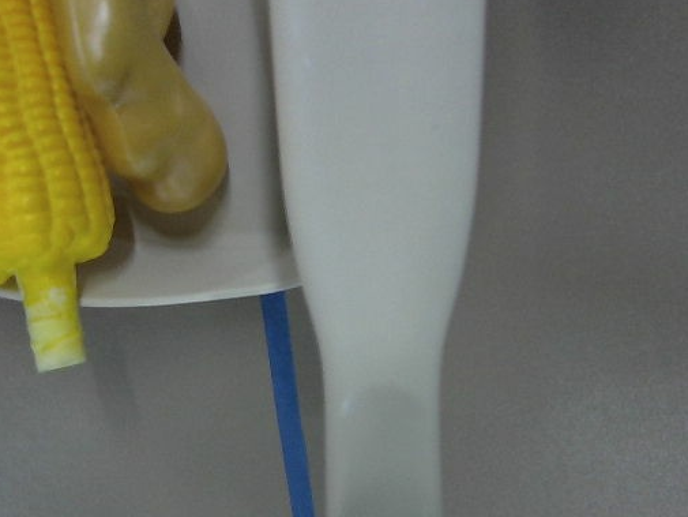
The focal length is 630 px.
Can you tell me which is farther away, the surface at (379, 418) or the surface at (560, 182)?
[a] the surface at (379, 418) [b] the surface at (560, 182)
b

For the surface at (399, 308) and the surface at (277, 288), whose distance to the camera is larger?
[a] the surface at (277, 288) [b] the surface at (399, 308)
a

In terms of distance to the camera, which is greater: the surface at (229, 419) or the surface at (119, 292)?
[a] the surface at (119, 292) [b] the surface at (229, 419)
b

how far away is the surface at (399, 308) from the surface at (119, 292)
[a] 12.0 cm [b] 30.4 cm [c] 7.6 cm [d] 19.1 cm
a

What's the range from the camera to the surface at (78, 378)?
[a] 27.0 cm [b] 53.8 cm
a

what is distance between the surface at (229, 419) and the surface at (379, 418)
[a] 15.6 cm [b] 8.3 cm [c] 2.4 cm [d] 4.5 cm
a

